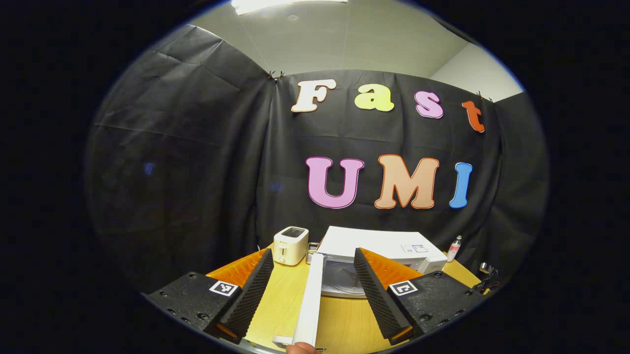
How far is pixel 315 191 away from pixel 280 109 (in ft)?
2.103

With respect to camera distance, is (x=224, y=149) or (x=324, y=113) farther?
(x=324, y=113)

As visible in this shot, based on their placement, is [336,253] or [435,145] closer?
[336,253]

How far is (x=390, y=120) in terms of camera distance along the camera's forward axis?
73.8 cm

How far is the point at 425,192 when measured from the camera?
65.8cm

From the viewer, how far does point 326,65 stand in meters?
0.929

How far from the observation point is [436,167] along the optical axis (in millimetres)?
639

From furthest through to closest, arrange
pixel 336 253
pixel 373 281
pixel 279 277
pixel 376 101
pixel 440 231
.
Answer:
pixel 376 101 > pixel 440 231 > pixel 279 277 > pixel 336 253 > pixel 373 281

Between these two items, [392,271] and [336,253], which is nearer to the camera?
[392,271]

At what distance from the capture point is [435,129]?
0.639 m

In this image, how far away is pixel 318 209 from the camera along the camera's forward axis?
840 millimetres

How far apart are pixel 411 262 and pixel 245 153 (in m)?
0.917

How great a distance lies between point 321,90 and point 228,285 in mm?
1092

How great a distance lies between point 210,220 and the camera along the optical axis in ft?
1.927

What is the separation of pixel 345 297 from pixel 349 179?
0.619 meters

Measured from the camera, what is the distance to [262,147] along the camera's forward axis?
0.915 meters

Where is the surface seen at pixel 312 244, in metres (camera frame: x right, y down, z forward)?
(-0.011, 0.385, 0.768)

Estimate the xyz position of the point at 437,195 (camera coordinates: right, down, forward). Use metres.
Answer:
(0.644, 0.093, 0.638)

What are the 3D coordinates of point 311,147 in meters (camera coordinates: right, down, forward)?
(-0.015, -0.212, 0.865)

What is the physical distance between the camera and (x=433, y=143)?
2.120ft

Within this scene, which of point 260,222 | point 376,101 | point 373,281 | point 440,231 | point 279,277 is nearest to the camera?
point 373,281

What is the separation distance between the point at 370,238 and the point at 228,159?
72.9 cm

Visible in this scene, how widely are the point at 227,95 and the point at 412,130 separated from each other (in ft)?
3.219
